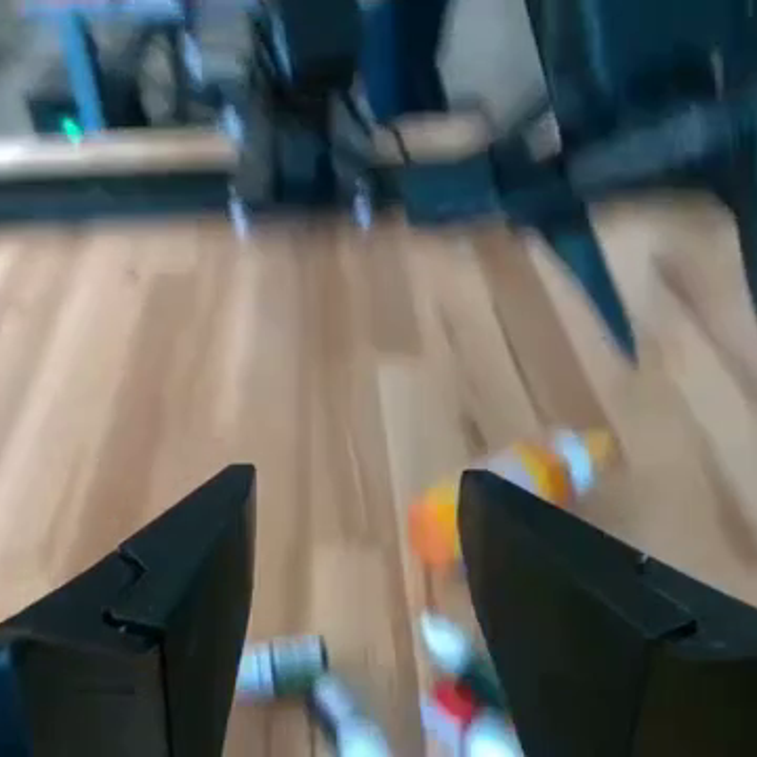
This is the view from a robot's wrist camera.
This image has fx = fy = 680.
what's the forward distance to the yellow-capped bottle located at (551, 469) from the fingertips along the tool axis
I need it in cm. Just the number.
20.6
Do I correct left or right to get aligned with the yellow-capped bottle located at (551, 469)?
right
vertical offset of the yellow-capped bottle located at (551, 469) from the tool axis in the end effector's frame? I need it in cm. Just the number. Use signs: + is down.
10.0
